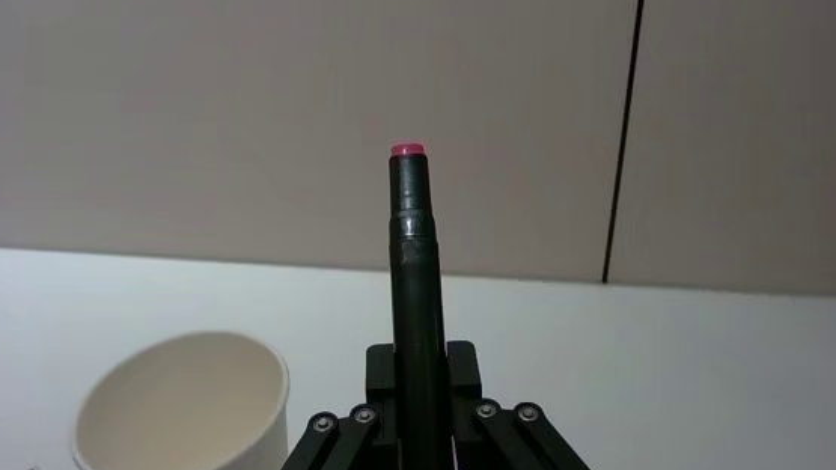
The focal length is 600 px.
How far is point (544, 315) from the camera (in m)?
0.467
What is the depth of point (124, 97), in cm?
48.0
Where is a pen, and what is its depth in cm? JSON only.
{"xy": [413, 261], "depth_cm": 17.3}
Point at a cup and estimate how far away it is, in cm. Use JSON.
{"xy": [184, 427], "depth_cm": 28.9}
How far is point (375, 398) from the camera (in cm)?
15.6
